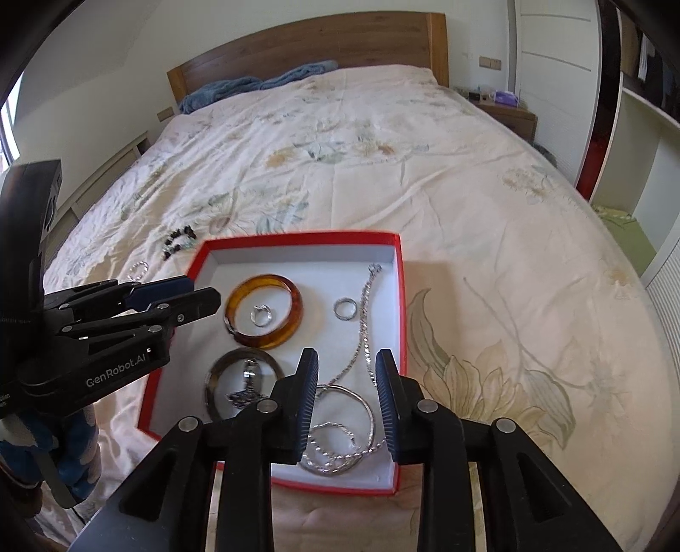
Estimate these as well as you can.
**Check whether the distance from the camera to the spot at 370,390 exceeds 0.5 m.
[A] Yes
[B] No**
[B]

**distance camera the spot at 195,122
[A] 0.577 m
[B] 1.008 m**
[B]

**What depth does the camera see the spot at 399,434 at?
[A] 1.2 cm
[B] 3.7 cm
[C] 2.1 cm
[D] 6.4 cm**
[D]

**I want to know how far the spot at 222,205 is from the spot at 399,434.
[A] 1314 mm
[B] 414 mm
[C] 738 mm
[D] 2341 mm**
[B]

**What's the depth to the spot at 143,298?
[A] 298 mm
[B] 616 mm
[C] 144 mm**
[C]

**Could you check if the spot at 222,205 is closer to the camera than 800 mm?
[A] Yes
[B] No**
[A]

